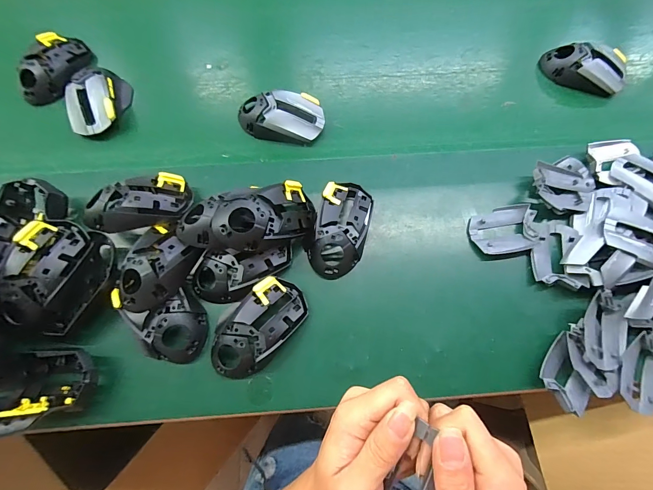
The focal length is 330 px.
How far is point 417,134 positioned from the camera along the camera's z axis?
0.451 metres

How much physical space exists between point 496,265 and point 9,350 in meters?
0.524

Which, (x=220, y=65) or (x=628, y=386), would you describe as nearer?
(x=628, y=386)

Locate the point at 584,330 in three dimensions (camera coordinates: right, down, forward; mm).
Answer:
(279, 92, 341)

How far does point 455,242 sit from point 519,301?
100 millimetres

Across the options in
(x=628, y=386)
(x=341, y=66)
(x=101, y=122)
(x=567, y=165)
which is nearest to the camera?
(x=628, y=386)

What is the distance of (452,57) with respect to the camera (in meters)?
0.505

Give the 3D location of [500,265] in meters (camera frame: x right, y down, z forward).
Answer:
(0.213, 0.025, 0.392)

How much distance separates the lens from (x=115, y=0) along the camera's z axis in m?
0.642

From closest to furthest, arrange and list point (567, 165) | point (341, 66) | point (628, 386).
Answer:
point (628, 386) → point (567, 165) → point (341, 66)

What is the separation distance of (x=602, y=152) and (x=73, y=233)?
2.109 feet

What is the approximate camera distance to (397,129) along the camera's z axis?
455 mm

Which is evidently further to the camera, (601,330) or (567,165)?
(567,165)

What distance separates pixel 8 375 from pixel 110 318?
95 mm

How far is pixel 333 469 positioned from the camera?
0.210 m

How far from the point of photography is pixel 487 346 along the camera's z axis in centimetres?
36.6

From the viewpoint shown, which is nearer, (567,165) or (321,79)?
(567,165)

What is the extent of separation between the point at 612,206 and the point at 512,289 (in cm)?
15.9

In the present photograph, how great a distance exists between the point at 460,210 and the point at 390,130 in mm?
147

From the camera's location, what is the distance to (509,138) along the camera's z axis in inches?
17.54

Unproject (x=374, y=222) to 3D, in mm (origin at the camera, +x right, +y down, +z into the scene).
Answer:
(62, -28, 416)

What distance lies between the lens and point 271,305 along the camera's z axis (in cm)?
36.9

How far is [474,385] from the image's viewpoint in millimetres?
354
